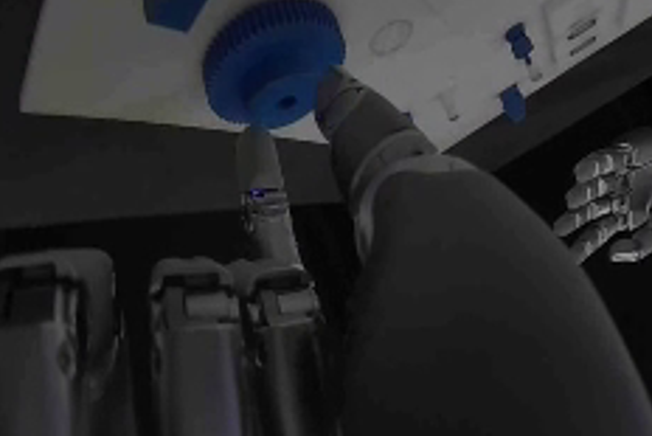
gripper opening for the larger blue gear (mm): 55
